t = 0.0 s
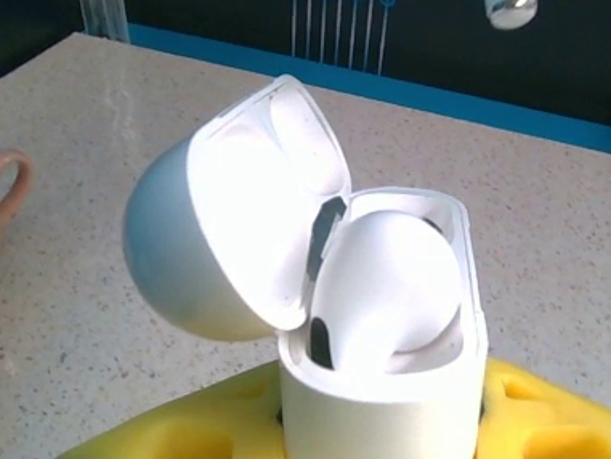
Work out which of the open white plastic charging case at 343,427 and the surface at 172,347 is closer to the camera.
the open white plastic charging case at 343,427
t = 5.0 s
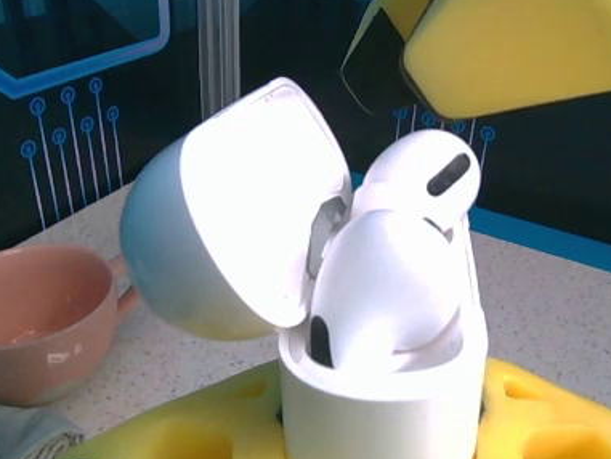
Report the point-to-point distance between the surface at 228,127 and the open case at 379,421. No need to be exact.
0.03 m
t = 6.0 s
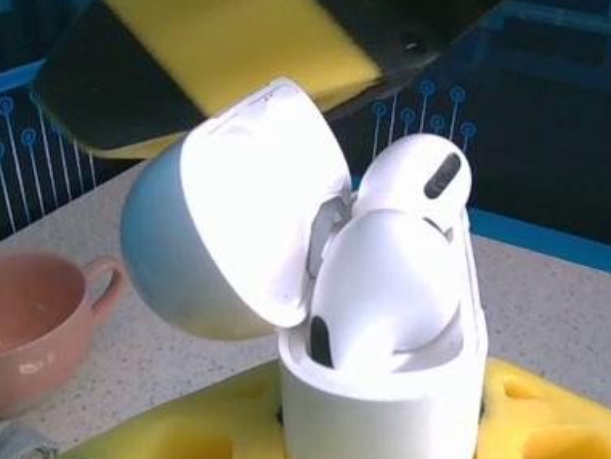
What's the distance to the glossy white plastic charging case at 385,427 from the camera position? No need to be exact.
0.06 m
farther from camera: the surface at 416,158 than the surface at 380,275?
yes
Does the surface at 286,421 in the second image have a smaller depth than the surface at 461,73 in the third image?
yes
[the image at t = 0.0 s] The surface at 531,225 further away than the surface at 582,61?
no
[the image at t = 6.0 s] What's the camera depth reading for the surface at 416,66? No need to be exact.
0.13 m
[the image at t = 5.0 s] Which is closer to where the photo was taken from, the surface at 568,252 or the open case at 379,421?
the open case at 379,421
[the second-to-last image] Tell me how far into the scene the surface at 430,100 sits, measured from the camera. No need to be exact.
0.10 m
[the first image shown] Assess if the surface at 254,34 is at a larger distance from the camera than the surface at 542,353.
yes
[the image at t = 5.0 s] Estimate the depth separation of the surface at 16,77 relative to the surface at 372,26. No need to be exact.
0.43 m
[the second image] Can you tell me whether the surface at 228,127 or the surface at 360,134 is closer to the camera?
the surface at 228,127
